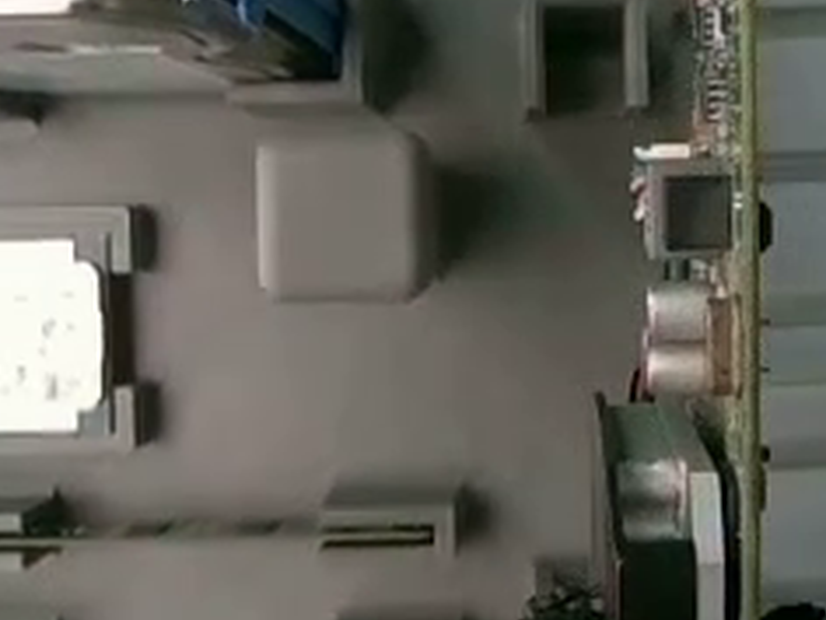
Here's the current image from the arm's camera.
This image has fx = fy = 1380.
Prompt: Check whether the width of the grey block at <341, 194> is under 1.8cm.
Response: Nope

Prompt: What's the depth to the grey block at <341, 194>, in cm?
Response: Roughly 23cm

